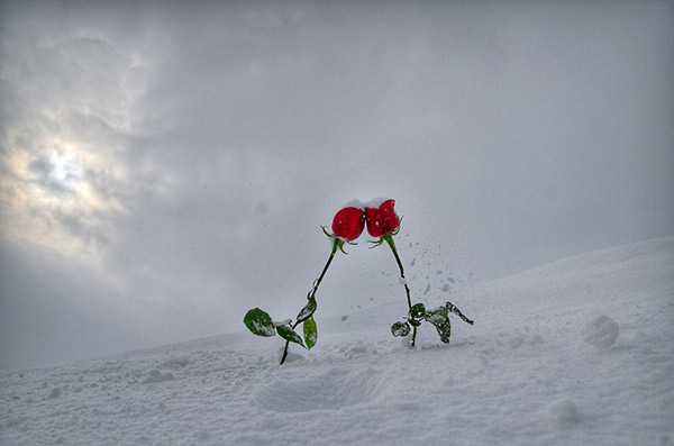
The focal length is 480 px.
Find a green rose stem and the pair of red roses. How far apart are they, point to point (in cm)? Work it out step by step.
Green rose stem: pixel (315, 288), depth ≈ 71.1 cm
Pair of red roses: pixel (363, 217), depth ≈ 69.1 cm
Difference across the image ≈ 12.6 cm
Depth difference = 71.1 - 69.1 = 2.0 cm
Straight-line distance = √(difference across the image² + depth difference²) = √(12.6² + 2.0²) = 12.8 cm
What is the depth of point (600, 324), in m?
0.545
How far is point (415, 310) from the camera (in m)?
0.724
